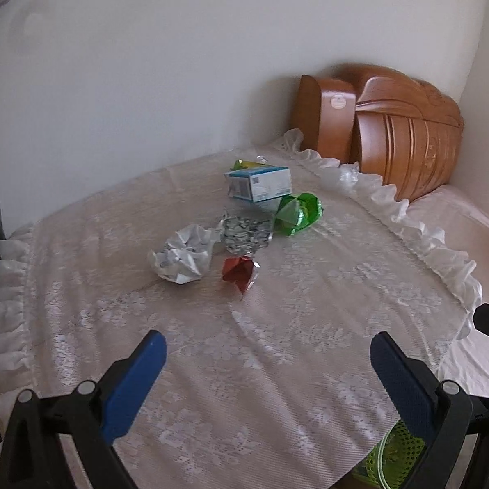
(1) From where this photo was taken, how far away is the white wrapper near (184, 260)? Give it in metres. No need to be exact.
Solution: Approx. 0.26 metres
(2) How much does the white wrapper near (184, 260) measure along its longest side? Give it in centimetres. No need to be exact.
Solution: Approx. 9 centimetres
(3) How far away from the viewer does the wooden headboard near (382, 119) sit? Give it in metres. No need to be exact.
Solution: Approx. 0.61 metres
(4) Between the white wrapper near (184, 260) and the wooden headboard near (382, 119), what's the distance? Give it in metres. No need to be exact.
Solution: Approx. 0.71 metres
